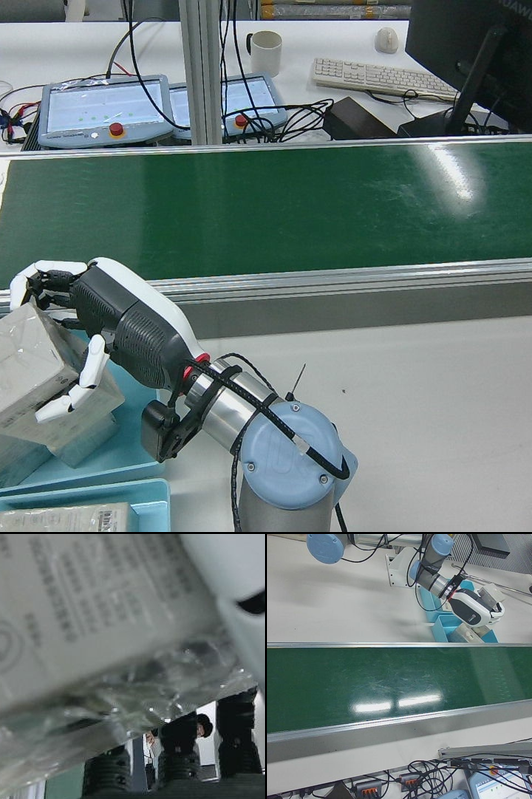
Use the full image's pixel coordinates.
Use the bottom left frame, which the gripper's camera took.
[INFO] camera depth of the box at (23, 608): 13.8 cm.
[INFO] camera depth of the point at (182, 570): 12.0 cm.
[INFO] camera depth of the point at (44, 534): 17.2 cm.
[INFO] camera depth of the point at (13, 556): 17.3 cm.
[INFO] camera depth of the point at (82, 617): 12.5 cm.
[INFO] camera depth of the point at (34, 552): 15.8 cm.
